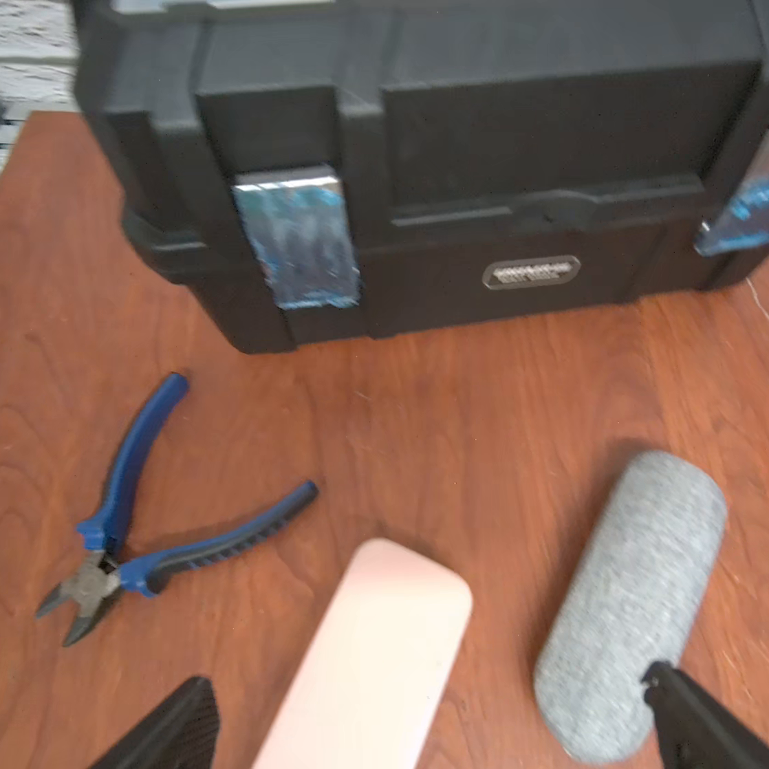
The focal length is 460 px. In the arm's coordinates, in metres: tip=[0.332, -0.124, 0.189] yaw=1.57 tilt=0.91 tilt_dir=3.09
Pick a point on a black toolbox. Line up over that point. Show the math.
Black toolbox: pixel (503, 179)
Spot straight below the gripper: (426, 661)
Offset right in the image ≈ 0.034 m
Offset up in the image ≈ 0.198 m
Image right, in the arm's axes = (cos(yaw), sin(yaw)) = (cos(1.57), sin(1.57)) = (0.001, 1.000)
Image up, in the arm's axes = (-sin(yaw), cos(yaw)) = (-1.000, 0.001)
Move = offset right × image right + offset up × image up = 0.034 × (0.001, 1.000) + 0.198 × (-1.000, 0.001) = (-0.198, 0.034) m
Target = tip + move = (0.332, -0.124) + (-0.198, 0.034) = (0.134, -0.090) m
Length of the move = √((-0.198)² + 0.034²) = 0.201 m
Lined up to begin with (within 0.02 m)? 0.201 ≥ 0.02, so no
